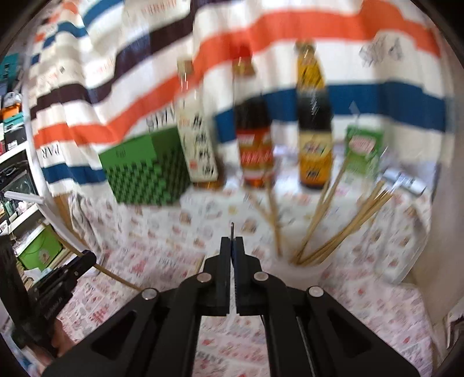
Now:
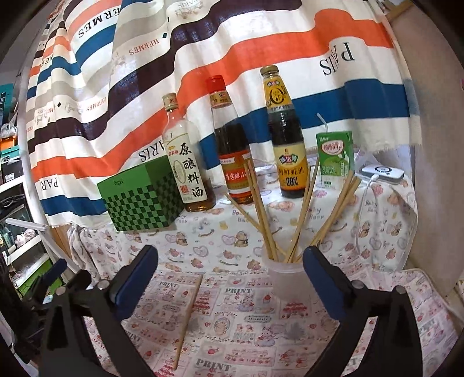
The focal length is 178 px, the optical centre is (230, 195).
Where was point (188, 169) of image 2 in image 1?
[199, 144]
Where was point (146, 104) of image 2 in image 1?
[158, 69]
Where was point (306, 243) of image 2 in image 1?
[317, 244]
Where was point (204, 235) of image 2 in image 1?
[211, 217]
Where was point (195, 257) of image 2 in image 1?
[198, 237]
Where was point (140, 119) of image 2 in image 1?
[150, 84]
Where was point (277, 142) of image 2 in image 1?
[304, 126]
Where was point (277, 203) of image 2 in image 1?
[293, 194]
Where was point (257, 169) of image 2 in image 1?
[275, 150]
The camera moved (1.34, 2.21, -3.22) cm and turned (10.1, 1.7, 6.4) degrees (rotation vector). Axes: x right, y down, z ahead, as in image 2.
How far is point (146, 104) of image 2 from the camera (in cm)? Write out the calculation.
In image 1: (158, 69)
Lens distortion: too large to triangulate
Depth by eye ≈ 34.5 cm
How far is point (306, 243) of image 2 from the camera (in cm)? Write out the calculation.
In image 1: (317, 244)
Lens distortion: too large to triangulate
Depth by eye ≈ 28.6 cm
